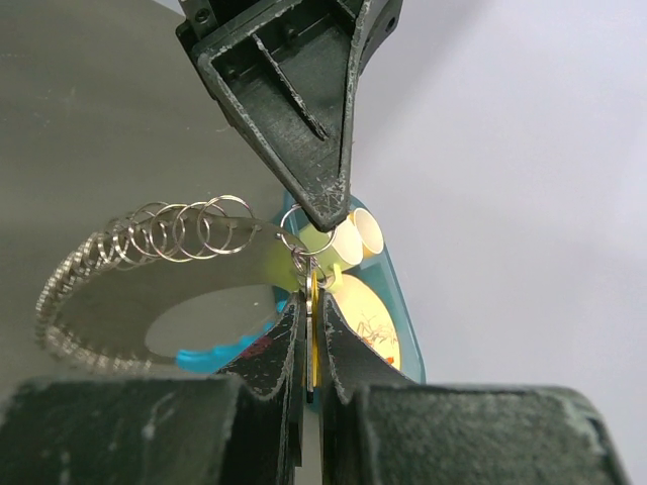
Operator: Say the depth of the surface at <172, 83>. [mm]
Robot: 589
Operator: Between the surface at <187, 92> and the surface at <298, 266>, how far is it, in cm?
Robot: 54.2
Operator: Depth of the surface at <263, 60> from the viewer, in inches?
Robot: 6.3
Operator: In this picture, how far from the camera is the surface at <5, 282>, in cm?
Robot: 33.1
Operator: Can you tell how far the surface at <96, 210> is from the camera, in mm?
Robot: 419
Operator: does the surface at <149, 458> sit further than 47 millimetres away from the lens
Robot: no
